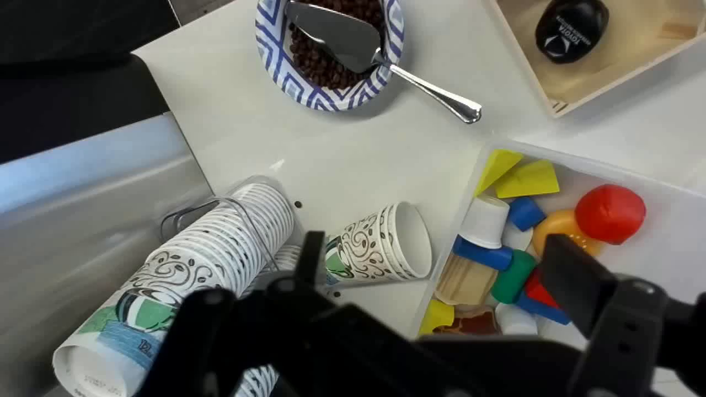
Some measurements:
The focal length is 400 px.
- camera range to the wooden box: 369 mm
- nearest pick (the black ball, the coffee pod): the black ball
- the coffee pod est. width: 42 mm
- the metal server depth value: 406 mm
